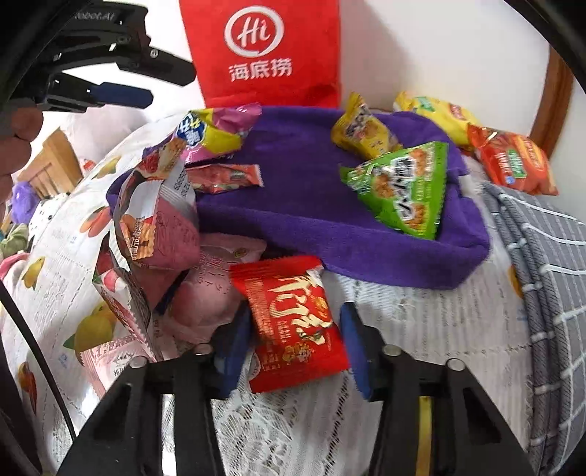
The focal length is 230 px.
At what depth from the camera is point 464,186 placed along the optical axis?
0.198m

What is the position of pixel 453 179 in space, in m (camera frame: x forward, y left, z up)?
(0.140, -0.122, 0.054)

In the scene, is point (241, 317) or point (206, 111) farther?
point (206, 111)

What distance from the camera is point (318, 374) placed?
0.100 metres

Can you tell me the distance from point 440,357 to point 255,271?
12.2cm

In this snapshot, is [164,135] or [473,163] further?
[164,135]

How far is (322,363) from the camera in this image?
10.2 cm

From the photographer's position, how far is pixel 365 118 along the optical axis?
0.187 metres

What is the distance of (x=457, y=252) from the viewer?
0.106 metres

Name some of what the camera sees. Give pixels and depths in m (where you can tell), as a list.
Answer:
- flat red snack packet (293,326): 0.106 m
- grey checked cushion (542,264)

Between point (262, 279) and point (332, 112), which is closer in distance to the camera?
point (262, 279)

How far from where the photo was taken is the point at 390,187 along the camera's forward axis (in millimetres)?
140

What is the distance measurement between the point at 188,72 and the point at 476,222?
211 millimetres

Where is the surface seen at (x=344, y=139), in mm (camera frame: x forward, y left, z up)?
(218, -51, 117)

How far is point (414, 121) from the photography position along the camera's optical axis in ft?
0.722

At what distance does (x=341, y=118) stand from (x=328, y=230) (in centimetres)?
17.0

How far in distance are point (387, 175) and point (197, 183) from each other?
0.508ft

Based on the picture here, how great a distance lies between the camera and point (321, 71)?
0.781ft
